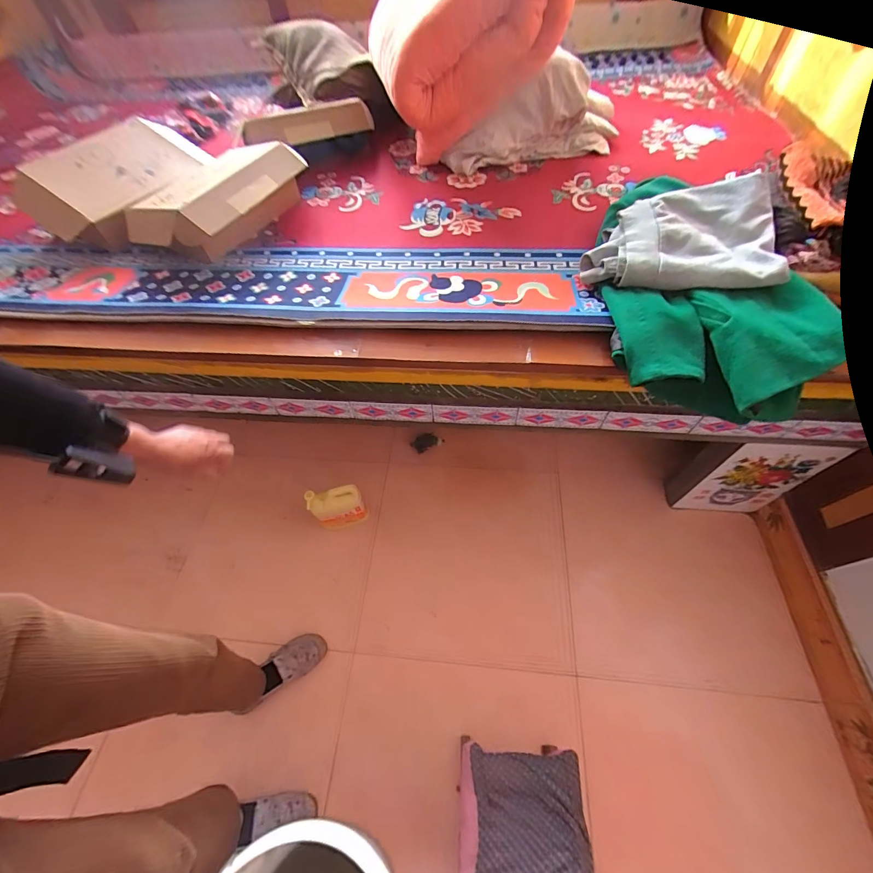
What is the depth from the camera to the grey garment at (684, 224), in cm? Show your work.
Opposite edges: (579, 269), (774, 227)
True span parallel to the image plane ≈ 40.9 cm
Apparent span = √((774 - 579)² + (269 - 227)²) = 199 px
Focal length ≈ 380 px
Distance from the camera = focal length × true span / apparent span = 380 × 40.9 / 199 = 78.1 cm
